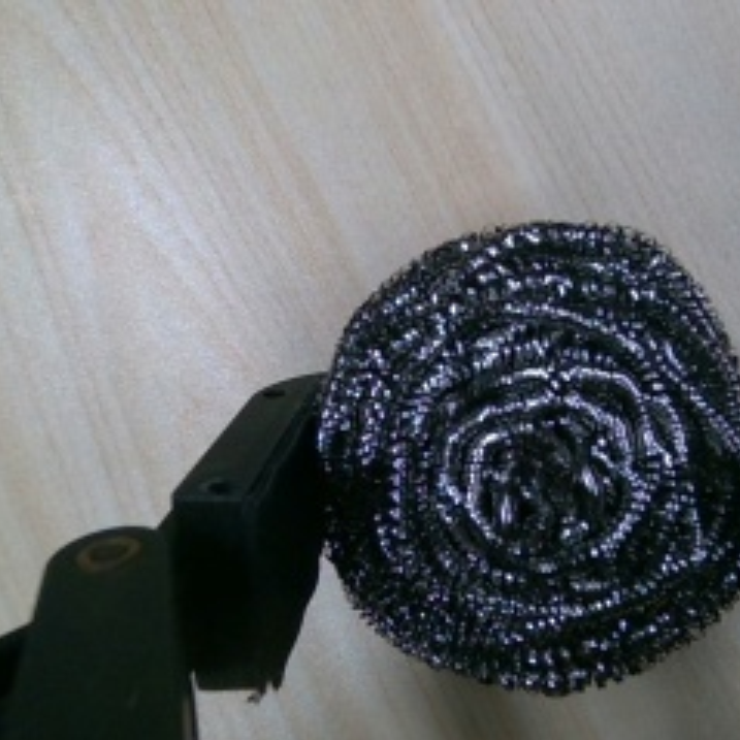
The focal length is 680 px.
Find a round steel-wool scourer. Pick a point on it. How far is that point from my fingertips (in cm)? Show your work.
Where the fingertips would meet: pixel (504, 410), depth ≈ 11.2 cm
Round steel-wool scourer: pixel (537, 410), depth ≈ 7.3 cm
Forward = object depth - fingertip depth = 7.3 - 11.2 = -3.9 cm
Right of the fingertips ≈ 0.1 cm
Down from the fingertips ≈ -0.2 cm
Straight-line distance = √(forward² + right² + down²) = √((-3.9)² + 0.1² + (-0.2)²) = 3.9 cm
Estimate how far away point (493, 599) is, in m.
0.08
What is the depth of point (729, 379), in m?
0.08
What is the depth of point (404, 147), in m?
0.12
